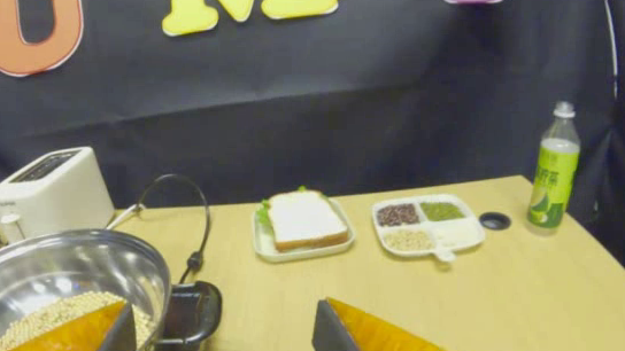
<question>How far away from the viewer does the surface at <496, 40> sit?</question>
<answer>711mm</answer>
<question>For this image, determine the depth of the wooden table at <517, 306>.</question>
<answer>371mm</answer>
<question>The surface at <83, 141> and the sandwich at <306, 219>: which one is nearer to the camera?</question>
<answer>The sandwich at <306, 219></answer>
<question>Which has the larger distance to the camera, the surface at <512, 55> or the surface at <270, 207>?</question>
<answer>The surface at <512, 55></answer>
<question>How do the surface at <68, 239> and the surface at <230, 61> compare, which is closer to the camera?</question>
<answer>The surface at <68, 239></answer>
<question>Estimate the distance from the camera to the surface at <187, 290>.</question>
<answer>327mm</answer>
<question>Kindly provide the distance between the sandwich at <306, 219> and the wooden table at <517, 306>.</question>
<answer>340mm</answer>
